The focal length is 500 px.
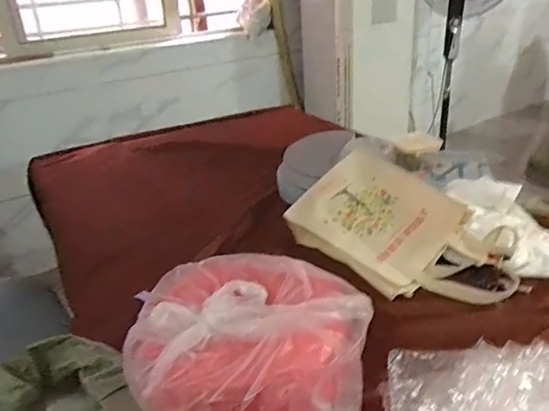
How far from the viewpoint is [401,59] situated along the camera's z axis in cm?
217.1

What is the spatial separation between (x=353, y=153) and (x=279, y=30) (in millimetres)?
1297

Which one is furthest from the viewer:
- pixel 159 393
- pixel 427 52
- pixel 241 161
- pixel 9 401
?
pixel 427 52

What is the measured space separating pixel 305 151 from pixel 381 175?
0.269 metres

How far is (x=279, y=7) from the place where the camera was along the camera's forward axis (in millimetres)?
2132

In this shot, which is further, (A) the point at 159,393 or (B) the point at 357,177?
(B) the point at 357,177

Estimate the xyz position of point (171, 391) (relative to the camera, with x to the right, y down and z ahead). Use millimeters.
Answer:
(-120, 217, 579)

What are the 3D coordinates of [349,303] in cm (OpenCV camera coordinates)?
(10.1, 13.1, 66.4)

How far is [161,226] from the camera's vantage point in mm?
1776

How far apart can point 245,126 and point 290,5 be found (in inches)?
25.08

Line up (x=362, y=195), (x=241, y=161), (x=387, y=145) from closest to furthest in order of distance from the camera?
(x=362, y=195), (x=387, y=145), (x=241, y=161)

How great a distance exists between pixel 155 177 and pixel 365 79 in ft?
3.270

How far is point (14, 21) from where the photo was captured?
73.96 inches

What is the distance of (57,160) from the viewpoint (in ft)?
4.784

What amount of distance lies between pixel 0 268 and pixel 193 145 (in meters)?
0.939

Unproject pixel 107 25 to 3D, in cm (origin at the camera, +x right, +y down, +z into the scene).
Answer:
(-73.7, -79.5, 220.3)

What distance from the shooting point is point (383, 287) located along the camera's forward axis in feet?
2.893

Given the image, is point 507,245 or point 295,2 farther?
point 295,2

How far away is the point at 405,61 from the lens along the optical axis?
2.188m

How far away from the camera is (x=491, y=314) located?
83.4cm

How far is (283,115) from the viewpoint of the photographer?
1.958m

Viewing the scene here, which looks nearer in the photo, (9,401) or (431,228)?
(9,401)

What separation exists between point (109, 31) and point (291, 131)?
918 mm
